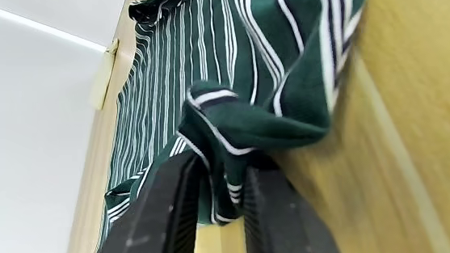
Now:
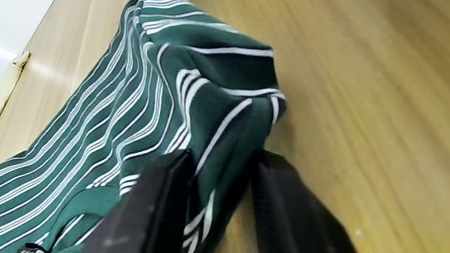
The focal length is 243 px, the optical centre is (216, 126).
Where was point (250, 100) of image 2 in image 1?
moved
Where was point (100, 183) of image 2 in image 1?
hidden
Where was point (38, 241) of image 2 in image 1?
hidden
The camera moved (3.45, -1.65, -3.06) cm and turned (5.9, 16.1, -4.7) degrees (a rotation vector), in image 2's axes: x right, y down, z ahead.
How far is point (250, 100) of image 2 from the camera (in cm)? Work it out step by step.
Same point in image 1: it moved, so can't triangulate
Depth ≈ 8.9 cm
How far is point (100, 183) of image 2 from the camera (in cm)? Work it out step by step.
Same point in image 1: hidden, so can't triangulate
Depth ≈ 18.2 cm
